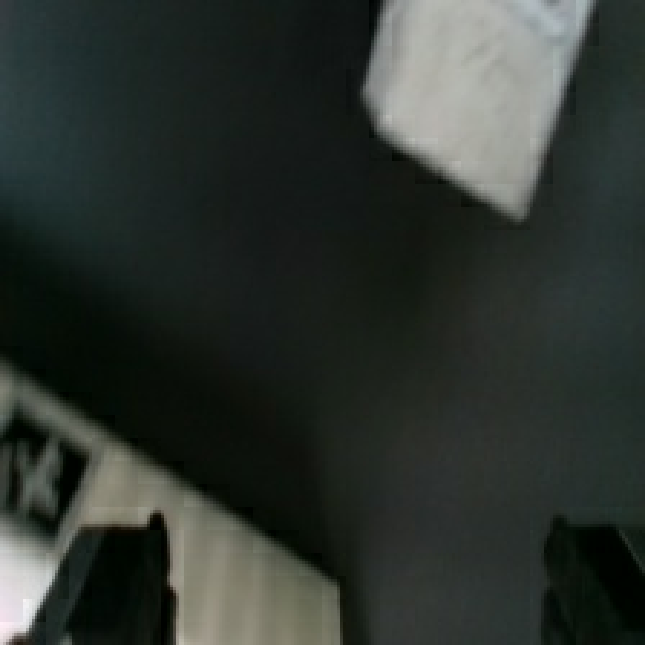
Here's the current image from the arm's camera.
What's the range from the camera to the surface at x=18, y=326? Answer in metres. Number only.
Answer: 0.119
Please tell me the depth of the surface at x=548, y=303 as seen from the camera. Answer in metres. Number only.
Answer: 0.124
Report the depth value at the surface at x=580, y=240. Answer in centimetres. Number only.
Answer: 12.1
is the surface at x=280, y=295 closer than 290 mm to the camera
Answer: yes
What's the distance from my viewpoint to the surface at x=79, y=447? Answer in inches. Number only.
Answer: 4.8
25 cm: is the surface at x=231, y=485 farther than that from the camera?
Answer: no
